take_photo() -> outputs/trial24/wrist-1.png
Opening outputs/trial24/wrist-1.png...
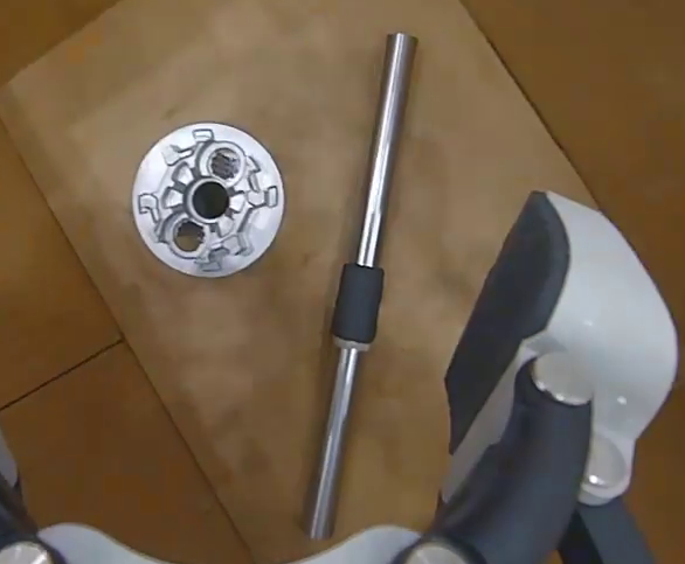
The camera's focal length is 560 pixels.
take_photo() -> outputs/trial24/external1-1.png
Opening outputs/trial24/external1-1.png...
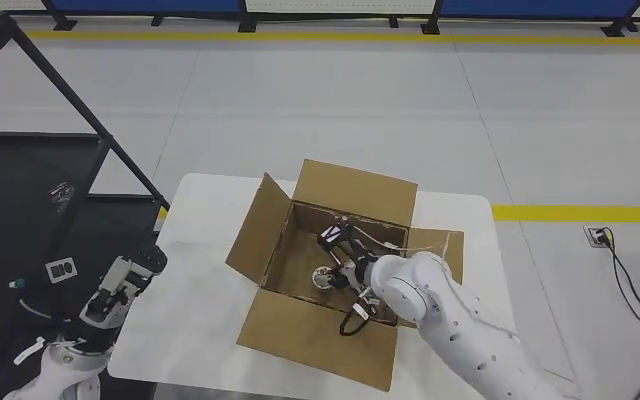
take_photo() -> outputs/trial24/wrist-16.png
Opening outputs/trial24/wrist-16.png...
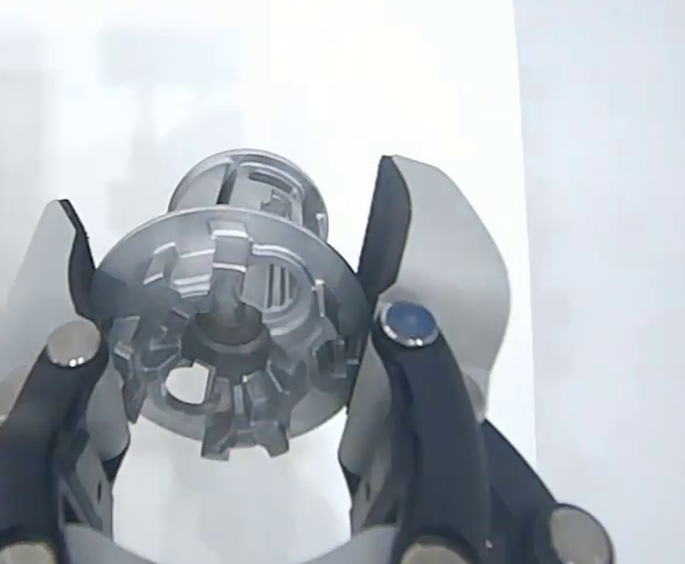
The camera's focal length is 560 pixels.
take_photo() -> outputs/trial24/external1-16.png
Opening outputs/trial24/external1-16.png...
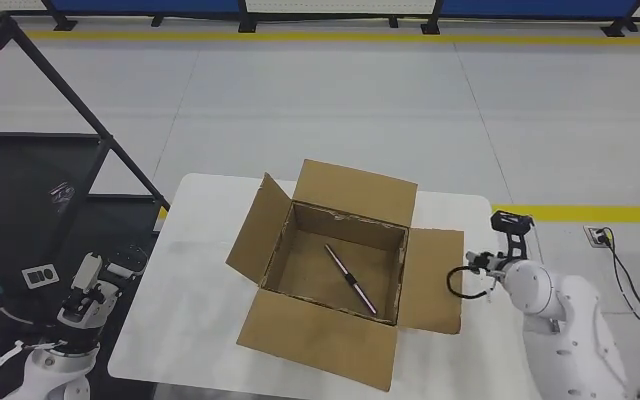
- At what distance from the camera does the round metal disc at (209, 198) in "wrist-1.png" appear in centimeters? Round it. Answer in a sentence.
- It's roughly 27 cm from the lens.
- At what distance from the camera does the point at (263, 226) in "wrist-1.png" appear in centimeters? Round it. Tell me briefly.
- About 27 cm.
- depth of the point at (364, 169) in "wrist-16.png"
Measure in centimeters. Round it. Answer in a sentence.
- The camera is 25 cm from the point at (364, 169) in "wrist-16.png".
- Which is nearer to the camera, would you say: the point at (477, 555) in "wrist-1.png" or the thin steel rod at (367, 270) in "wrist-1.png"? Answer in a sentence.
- That would be the point at (477, 555) in "wrist-1.png".
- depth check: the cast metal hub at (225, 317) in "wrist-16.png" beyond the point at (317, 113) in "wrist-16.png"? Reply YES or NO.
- NO.
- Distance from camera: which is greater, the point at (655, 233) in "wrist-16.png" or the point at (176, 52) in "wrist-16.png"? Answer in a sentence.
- The point at (655, 233) in "wrist-16.png" is more distant.
